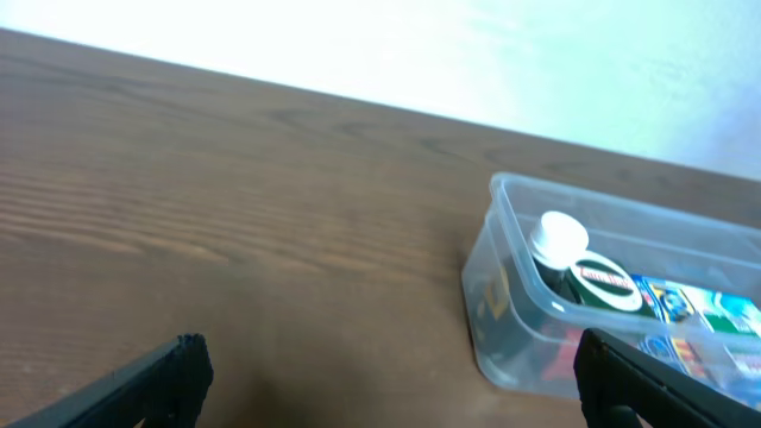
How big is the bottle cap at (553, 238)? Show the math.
Actual size: about 3.0 cm
Edge pixels: (535, 226), (580, 256)
Size in the image = sqrt((580 - 535)^2 + (256 - 226)^2) = 54 px
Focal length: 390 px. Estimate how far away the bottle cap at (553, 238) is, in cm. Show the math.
Depth = focal length * actual size / size in the image = 390 * 3.0 / 54 = 21.7 cm
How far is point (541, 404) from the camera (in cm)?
26.6
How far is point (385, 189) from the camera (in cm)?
41.9
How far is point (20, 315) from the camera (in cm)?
22.7
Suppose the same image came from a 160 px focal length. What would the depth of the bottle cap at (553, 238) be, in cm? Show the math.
Depth = focal length * actual size / size in the image = 160 * 3.0 / 54 = 8.9 cm
